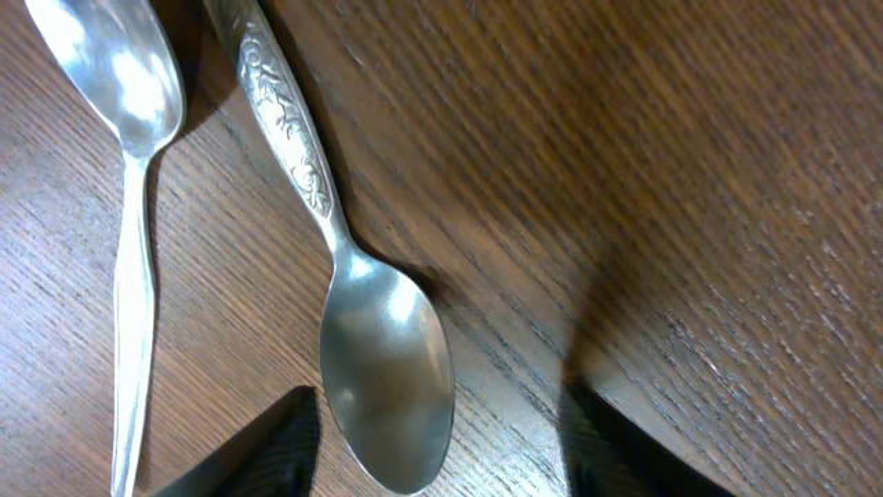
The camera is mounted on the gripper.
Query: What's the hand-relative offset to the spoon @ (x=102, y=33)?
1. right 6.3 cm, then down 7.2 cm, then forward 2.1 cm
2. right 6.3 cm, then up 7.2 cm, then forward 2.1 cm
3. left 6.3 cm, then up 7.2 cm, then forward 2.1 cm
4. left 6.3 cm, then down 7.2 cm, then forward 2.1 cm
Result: 3
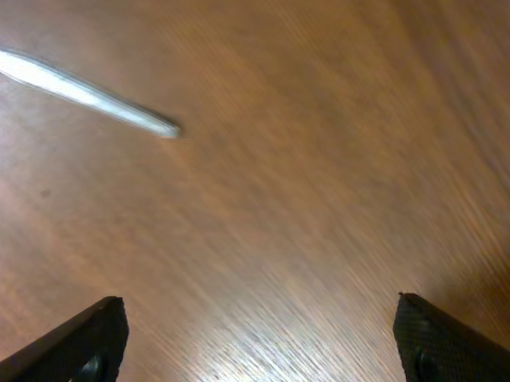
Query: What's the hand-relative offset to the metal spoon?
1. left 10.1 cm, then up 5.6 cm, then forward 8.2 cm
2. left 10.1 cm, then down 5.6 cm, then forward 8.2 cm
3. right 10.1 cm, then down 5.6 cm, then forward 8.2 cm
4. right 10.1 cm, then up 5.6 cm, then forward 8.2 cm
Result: 1
